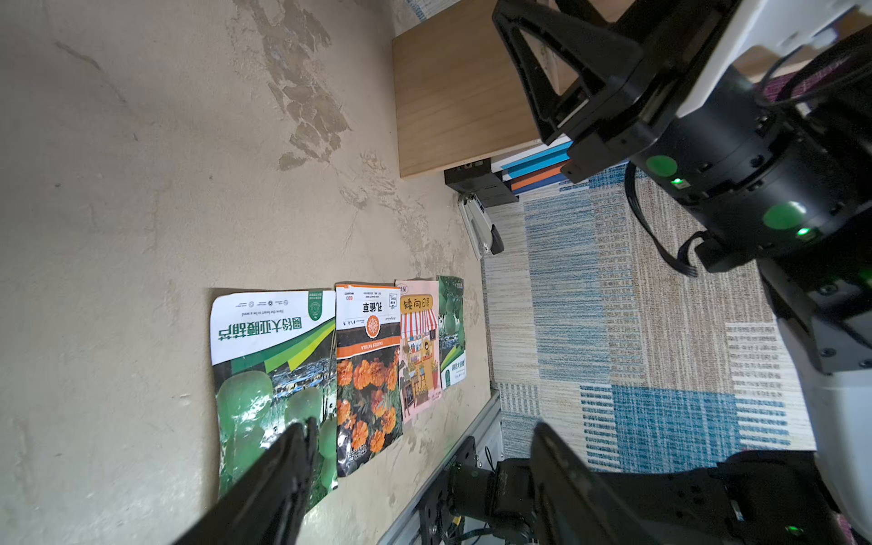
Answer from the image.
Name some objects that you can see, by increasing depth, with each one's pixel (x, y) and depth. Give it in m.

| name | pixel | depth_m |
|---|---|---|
| green seed packet | [274, 363] | 0.241 |
| green seed packet | [451, 329] | 0.534 |
| black box | [477, 177] | 0.563 |
| patchwork rug | [639, 364] | 0.618 |

